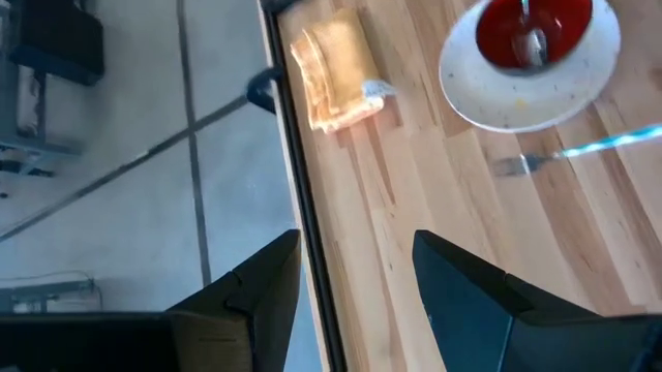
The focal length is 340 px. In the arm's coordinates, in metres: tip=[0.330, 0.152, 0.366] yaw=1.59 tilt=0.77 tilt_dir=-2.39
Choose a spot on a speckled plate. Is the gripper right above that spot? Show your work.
Speckled plate: pixel (509, 103)
Where the gripper would land: (504, 251)
Gap right in the picture ~ 0.025 m
Gap up in the picture ~ 0.192 m
Picture right, in the arm's axes = (cos(yaw), sin(yaw)) = (cos(1.59), sin(1.59)) = (-0.019, 1.000)
Picture up, in the arm's axes = (-sin(yaw), cos(yaw)) = (-1.000, -0.019)
Move = gap right * picture right + gap up * picture up = 0.025 * (-0.019, 1.000) + 0.192 * (-1.000, -0.019) = (-0.192, 0.021) m
New position = tip + move = (0.330, 0.152) + (-0.192, 0.021) = (0.138, 0.173) m
Length of the move = sqrt((-0.192)**2 + 0.021**2) = 0.193 m
Lined up (within 0.02 m)? 0.193 >= 0.02, so no
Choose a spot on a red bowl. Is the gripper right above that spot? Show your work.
Red bowl: pixel (560, 16)
Where the gripper would land: (504, 251)
Gap right in the picture ~ 0.090 m
Gap up in the picture ~ 0.270 m
Picture right, in the arm's axes = (cos(yaw), sin(yaw)) = (cos(1.59), sin(1.59)) = (-0.019, 1.000)
Picture up, in the arm's axes = (-sin(yaw), cos(yaw)) = (-1.000, -0.019)
Move = gap right * picture right + gap up * picture up = 0.090 * (-0.019, 1.000) + 0.270 * (-1.000, -0.019) = (-0.272, 0.085) m
New position = tip + move = (0.330, 0.152) + (-0.272, 0.085) = (0.058, 0.237) m
Length of the move = sqrt((-0.272)**2 + 0.085**2) = 0.285 m
Lined up (within 0.02 m)? 0.285 >= 0.02, so no
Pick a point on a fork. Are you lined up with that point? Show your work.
Fork: pixel (518, 165)
Where the gripper would land: (504, 251)
Gap right in the picture ~ 0.027 m
Gap up in the picture ~ 0.108 m
Picture right, in the arm's axes = (cos(yaw), sin(yaw)) = (cos(1.59), sin(1.59)) = (-0.019, 1.000)
Picture up, in the arm's axes = (-sin(yaw), cos(yaw)) = (-1.000, -0.019)
Move = gap right * picture right + gap up * picture up = 0.027 * (-0.019, 1.000) + 0.108 * (-1.000, -0.019) = (-0.109, 0.025) m
New position = tip + move = (0.330, 0.152) + (-0.109, 0.025) = (0.221, 0.177) m
Length of the move = sqrt((-0.109)**2 + 0.025**2) = 0.112 m
Lined up (within 0.02 m)? 0.112 >= 0.02, so no
